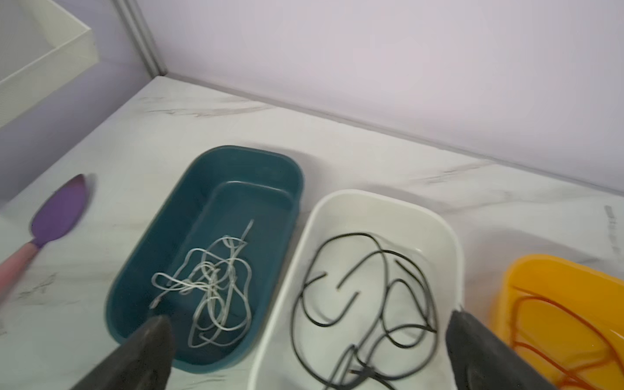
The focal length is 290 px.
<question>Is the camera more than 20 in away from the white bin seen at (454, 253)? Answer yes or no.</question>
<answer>no</answer>
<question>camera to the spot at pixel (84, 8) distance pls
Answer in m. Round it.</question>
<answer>Roughly 0.50 m.</answer>
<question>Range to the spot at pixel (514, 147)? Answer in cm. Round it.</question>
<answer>Close to 45 cm.</answer>
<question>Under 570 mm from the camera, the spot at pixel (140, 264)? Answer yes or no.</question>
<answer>yes</answer>
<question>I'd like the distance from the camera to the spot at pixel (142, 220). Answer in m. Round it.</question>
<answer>It's about 0.43 m away.</answer>
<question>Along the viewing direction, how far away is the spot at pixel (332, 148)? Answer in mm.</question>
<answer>Depth: 486 mm.</answer>
